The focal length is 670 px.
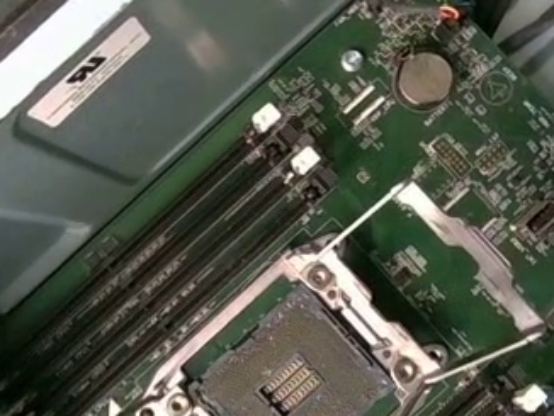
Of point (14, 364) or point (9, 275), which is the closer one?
point (9, 275)

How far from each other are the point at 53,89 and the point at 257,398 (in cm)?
14.8

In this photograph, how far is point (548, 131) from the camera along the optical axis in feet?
0.827

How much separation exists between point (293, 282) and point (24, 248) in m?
0.095

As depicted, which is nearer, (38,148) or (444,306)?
(38,148)

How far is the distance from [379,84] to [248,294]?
0.093m

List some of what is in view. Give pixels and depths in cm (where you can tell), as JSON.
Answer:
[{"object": "thin wire lever", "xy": [485, 357]}, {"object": "round coin battery", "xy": [423, 80], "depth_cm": 24.8}, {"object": "cpu cover", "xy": [485, 260], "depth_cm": 24.8}]

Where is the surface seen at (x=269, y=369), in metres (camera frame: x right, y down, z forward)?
(-0.003, 0.060, 0.246)

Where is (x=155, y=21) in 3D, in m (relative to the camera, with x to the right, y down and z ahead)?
(-0.026, -0.041, 0.148)

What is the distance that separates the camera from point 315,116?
0.255 metres

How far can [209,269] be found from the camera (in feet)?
0.825

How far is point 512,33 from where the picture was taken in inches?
10.68

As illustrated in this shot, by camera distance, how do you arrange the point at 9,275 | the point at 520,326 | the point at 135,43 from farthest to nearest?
the point at 520,326
the point at 9,275
the point at 135,43

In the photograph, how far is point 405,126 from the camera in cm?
25.4

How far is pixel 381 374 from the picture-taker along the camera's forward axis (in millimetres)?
243

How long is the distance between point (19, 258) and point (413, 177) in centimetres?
14.2

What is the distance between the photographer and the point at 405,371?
242 millimetres

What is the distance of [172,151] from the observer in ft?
0.807
